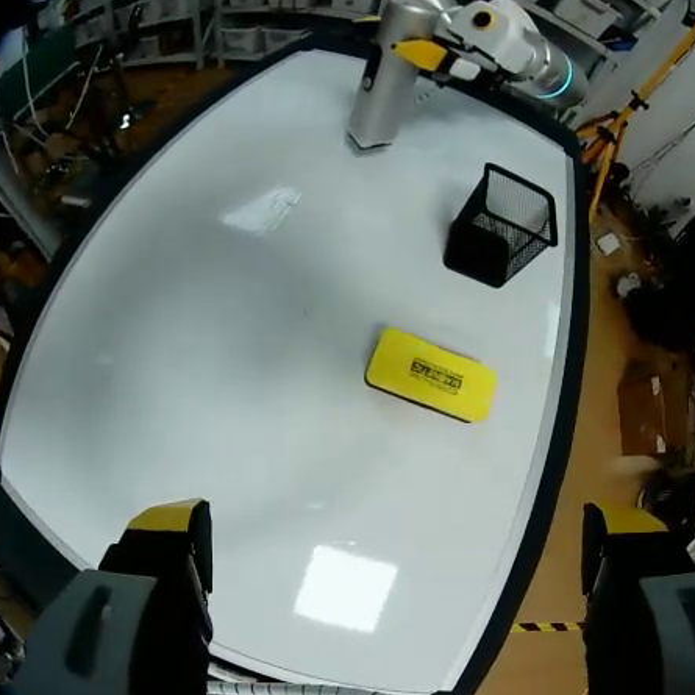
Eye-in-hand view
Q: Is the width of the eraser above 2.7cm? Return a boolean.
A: true
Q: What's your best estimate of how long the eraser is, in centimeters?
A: 11.0cm
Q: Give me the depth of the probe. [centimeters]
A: 23.3cm
